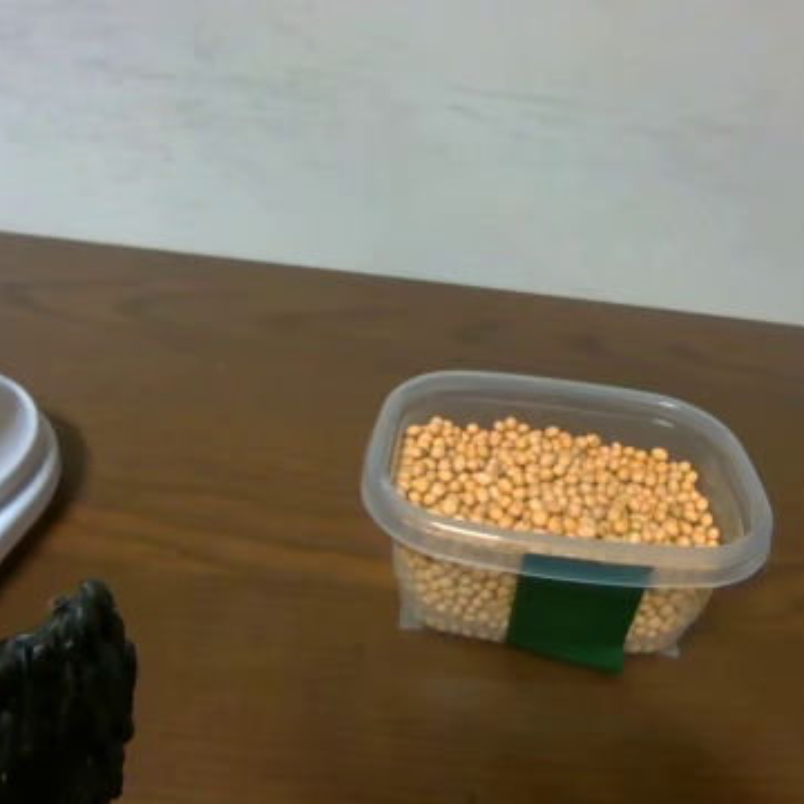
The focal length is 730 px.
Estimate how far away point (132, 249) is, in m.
0.605
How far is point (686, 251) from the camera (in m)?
0.618
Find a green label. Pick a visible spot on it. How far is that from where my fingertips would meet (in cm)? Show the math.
Where the fingertips would meet: at (472, 664), depth ~ 9.5 cm
Green label: at (572, 615), depth ~ 27.4 cm
Forward = object depth - fingertip depth = 27.4 - 9.5 = 17.9 cm
Right of the fingertips ~ 3.8 cm
Down from the fingertips ~ 4.7 cm
Straight-line distance = sqrt(forward**2 + right**2 + down**2) = sqrt(17.9**2 + 3.8**2 + 4.7**2) = 18.9 cm
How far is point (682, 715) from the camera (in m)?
0.284
